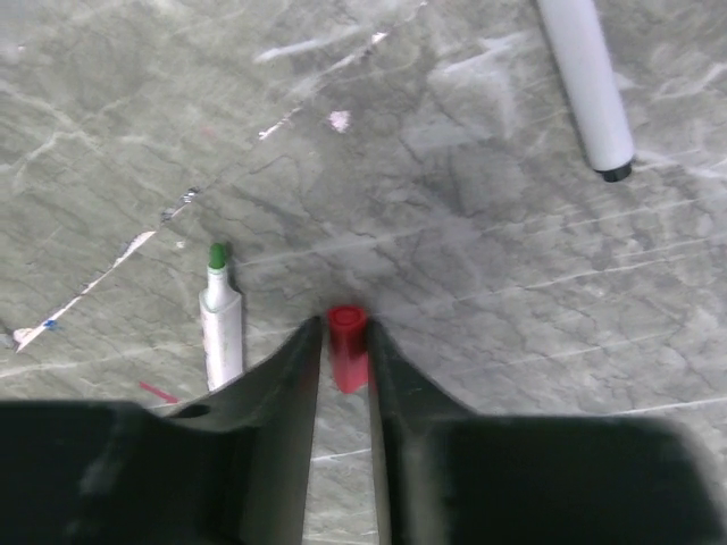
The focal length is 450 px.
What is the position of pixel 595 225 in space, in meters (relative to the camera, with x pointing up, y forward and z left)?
(0.014, 0.125, -0.066)

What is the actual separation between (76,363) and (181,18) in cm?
13.2

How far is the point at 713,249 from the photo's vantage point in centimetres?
12.9

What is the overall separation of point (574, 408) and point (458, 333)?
65mm

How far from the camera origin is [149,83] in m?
0.105

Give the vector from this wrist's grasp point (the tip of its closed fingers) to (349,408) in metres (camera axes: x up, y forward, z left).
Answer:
(-0.035, 0.028, -0.001)

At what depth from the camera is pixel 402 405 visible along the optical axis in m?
0.078

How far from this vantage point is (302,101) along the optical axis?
4.22 inches

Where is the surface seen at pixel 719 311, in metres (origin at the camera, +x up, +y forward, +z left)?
(-0.012, 0.143, -0.117)

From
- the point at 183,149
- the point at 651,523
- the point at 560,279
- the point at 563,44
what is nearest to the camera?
the point at 651,523

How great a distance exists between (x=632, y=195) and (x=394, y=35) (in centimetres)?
7.7

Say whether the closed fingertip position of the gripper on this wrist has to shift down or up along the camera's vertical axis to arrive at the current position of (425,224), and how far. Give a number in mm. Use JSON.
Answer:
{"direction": "up", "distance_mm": 32}

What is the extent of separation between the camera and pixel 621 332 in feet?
0.491

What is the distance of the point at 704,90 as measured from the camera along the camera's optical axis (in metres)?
0.103

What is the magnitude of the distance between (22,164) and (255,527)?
11.4cm

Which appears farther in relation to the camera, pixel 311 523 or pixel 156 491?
pixel 311 523

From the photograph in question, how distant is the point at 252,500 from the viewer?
6.1cm

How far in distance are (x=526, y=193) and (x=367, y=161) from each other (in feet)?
0.144

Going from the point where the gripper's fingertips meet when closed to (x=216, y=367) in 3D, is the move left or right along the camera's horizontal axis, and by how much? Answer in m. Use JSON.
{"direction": "left", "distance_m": 0.043}

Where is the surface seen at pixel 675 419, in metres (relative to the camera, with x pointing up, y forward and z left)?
(-0.058, 0.177, -0.126)

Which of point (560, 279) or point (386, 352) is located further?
point (560, 279)

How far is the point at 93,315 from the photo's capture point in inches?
5.94

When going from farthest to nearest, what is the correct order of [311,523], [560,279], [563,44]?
[311,523]
[560,279]
[563,44]

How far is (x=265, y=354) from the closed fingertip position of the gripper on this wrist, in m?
0.033

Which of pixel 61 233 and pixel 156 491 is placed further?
pixel 61 233

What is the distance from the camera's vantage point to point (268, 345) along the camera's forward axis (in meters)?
0.157
